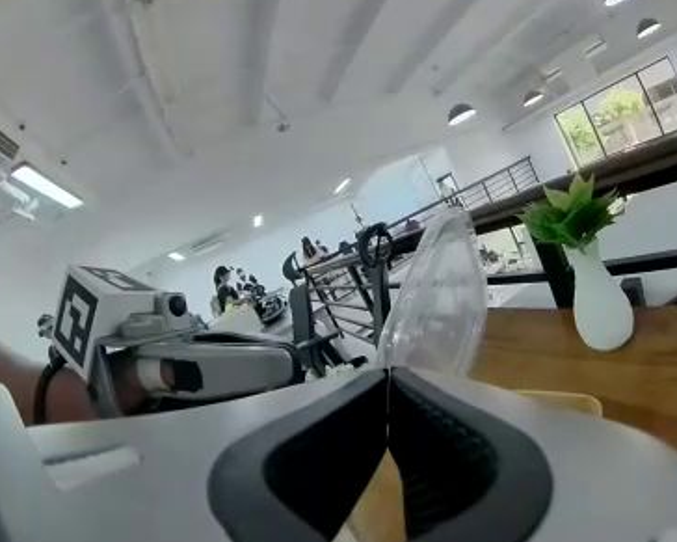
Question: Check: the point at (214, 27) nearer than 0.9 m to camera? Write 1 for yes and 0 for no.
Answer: 0

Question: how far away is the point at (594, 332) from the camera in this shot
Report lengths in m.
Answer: Around 0.37 m.

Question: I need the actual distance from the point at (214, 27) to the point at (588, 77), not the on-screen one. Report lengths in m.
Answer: Around 6.55 m.

